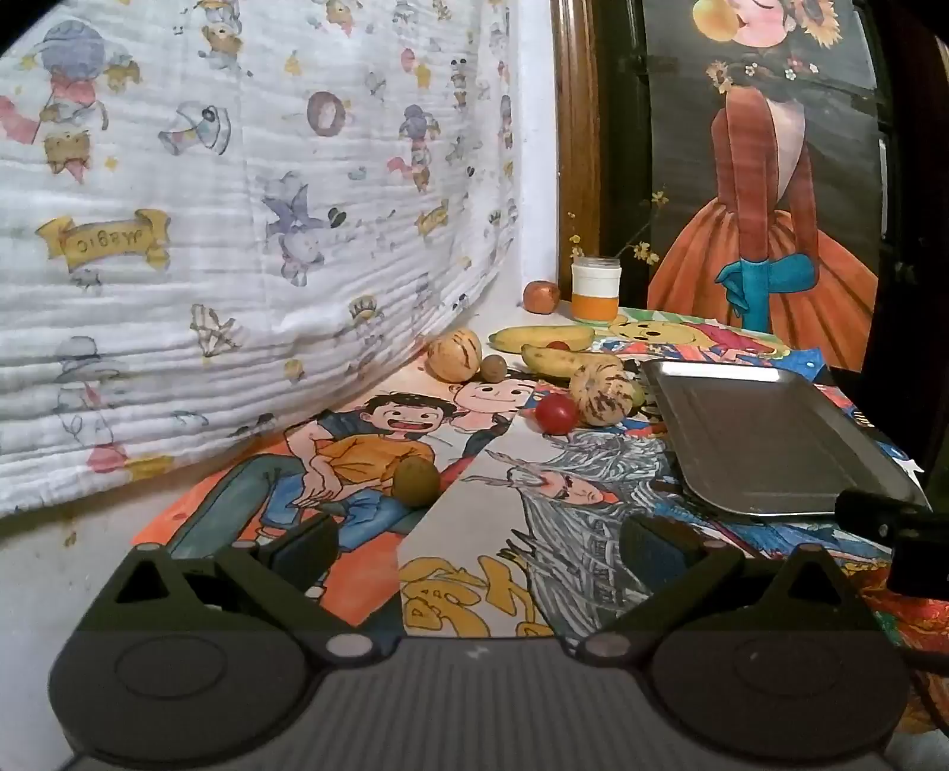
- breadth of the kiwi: 27 millimetres
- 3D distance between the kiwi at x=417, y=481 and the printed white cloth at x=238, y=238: 174 millimetres
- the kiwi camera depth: 239 millimetres
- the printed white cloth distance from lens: 209 millimetres
